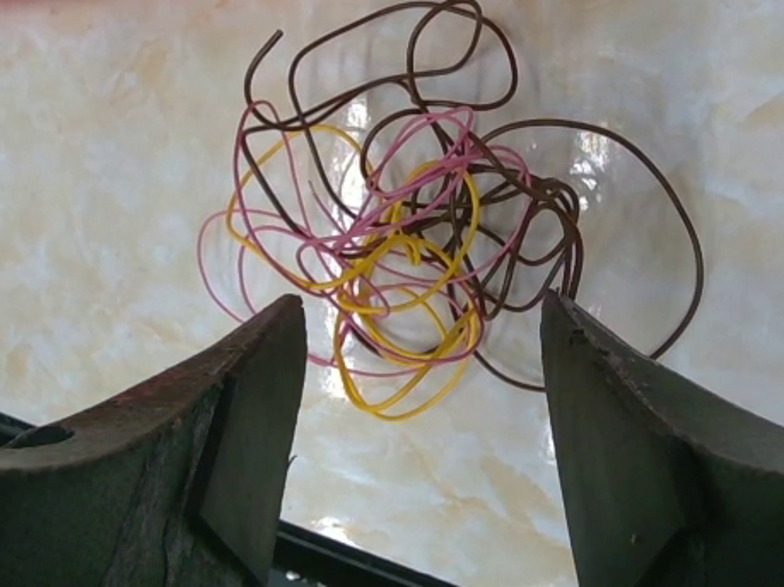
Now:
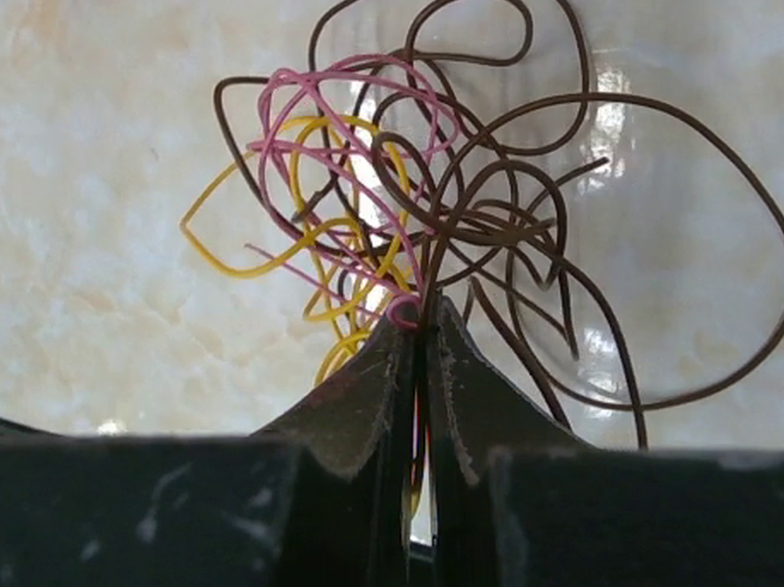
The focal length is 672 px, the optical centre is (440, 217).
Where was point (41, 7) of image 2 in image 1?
[149, 57]
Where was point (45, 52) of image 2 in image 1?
[146, 97]
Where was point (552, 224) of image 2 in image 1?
moved
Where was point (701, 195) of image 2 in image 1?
[752, 309]
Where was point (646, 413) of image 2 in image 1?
hidden
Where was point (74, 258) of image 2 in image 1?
[146, 289]
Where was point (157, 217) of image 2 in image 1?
[238, 262]
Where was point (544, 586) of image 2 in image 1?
on the gripper
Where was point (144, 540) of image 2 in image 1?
on the gripper
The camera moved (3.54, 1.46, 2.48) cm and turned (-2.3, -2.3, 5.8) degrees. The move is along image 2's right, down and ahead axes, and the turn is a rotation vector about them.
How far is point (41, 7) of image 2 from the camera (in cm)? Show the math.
In image 1: (149, 57)
Lens distortion: small
With the camera's turn undone = (149, 57) rotated by (2.3, 2.3, -5.8) degrees = (162, 60)
Shift in x = 162 - 41 = 121 px
Pixels from centre = 162 - 440 = -278 px
Depth = (focal length * move right - pixels from centre * move ahead) / shift = (672 * 3.54 - (-278) * 2.48) / 121 = (2378.88 - (-689.44)) / 121 = 3068.32 / 121 = 25.4 cm
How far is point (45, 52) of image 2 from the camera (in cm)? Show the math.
In image 1: (146, 97)
Lens distortion: small
With the camera's turn undone = (146, 97) rotated by (2.3, 2.3, -5.8) degrees = (164, 100)
Shift in x = 164 - 45 = 119 px
Pixels from centre = 164 - 440 = -276 px
Depth = (focal length * move right - pixels from centre * move ahead) / shift = (672 * 3.54 - (-276) * 2.48) / 119 = (2378.88 - (-684.48)) / 119 = 3063.36 / 119 = 25.7 cm
